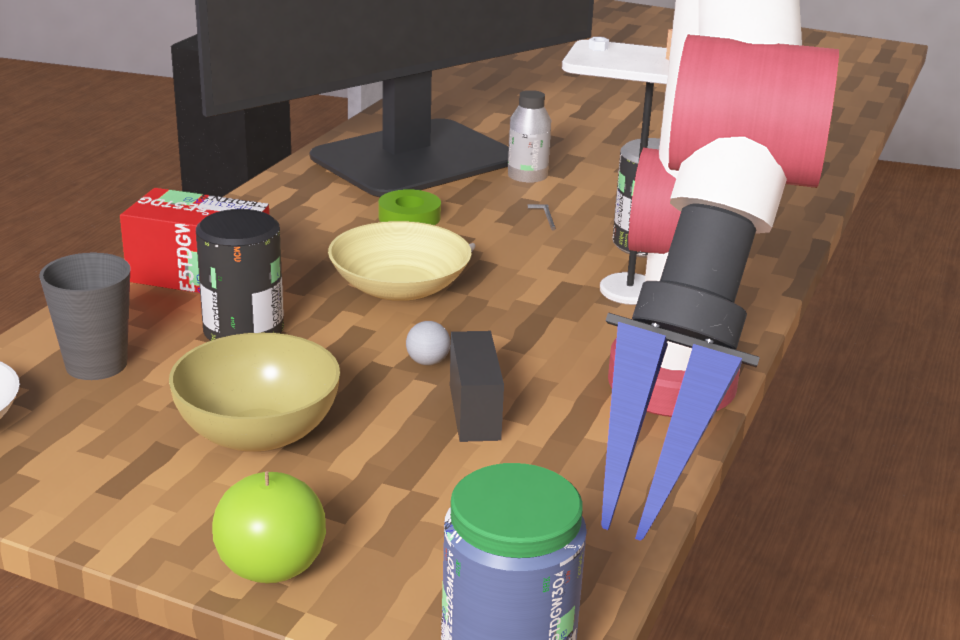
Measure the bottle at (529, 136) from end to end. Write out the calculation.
True size ≈ 10.7 cm
Opposite edges: (527, 181), (532, 90)
Size in the image = √((532 - 527)² + (181 - 90)²) = 91 px
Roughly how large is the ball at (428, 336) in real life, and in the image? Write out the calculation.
True size ≈ 3.9 cm
Opposite edges: (428, 321), (428, 365)
Size in the image = 365 - 321 = 44 px
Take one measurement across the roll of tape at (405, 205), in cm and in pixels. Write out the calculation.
True size ≈ 6.9 cm
Opposite edges: (378, 204), (440, 208)
Size in the image = √((440 - 378)² + (208 - 204)²) = 62 px
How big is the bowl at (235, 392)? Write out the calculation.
True size ≈ 13.5 cm
Opposite edges: (171, 392), (336, 392)
Size in the image = 336 - 171 = 165 px
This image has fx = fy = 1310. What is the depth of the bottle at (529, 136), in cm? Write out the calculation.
Depth = focal length · true size / size in the image = 1310 · 10.7 / 91 = 154.0 cm
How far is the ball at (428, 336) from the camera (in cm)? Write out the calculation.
Depth = focal length · true size / size in the image = 1310 · 3.9 / 44 = 116.1 cm
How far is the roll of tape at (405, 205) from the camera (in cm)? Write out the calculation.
Depth = focal length · true size / size in the image = 1310 · 6.9 / 62 = 145.8 cm
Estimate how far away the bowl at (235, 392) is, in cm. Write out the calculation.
Depth = focal length · true size / size in the image = 1310 · 13.5 / 165 = 107.2 cm
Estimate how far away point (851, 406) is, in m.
2.634
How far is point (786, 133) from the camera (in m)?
0.788
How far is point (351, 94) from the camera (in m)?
3.276
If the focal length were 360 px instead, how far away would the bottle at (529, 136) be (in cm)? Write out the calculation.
Depth = focal length · true size / size in the image = 360 · 10.7 / 91 = 42.3 cm
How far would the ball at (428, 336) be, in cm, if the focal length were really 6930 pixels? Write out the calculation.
Depth = focal length · true size / size in the image = 6930 · 3.9 / 44 = 614.2 cm
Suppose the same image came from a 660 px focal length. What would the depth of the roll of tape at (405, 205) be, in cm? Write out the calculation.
Depth = focal length · true size / size in the image = 660 · 6.9 / 62 = 73.5 cm
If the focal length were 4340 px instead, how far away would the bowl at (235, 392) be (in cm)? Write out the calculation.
Depth = focal length · true size / size in the image = 4340 · 13.5 / 165 = 355.1 cm
